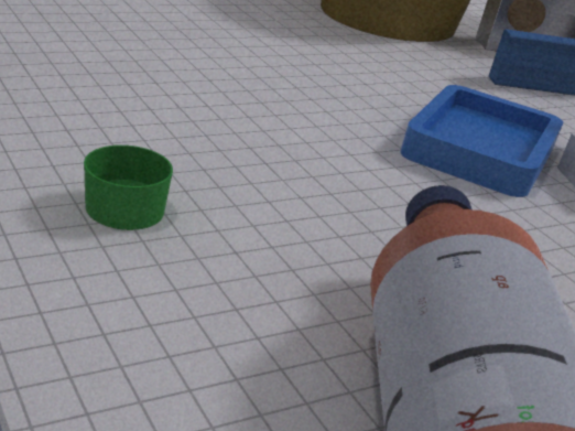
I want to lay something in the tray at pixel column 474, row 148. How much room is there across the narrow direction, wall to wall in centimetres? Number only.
7
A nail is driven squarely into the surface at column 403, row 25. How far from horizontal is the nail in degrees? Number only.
9
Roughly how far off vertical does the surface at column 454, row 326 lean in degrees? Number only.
54
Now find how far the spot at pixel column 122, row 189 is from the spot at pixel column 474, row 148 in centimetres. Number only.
23
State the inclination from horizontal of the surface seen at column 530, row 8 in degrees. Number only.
90
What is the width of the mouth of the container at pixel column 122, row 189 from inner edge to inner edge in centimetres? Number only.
4
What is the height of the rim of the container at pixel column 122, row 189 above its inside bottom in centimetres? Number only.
2
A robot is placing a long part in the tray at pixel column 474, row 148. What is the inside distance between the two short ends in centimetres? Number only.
9
